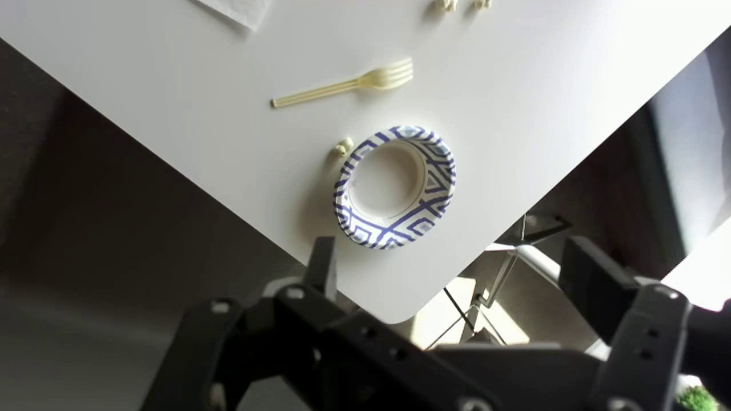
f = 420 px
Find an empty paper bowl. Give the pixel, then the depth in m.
(394,187), 0.506 meters
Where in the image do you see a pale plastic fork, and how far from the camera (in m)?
(356,84), 0.427 meters
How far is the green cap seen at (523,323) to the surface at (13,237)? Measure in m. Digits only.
not visible
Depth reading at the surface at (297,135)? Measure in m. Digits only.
0.430
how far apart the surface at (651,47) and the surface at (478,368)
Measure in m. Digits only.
0.650
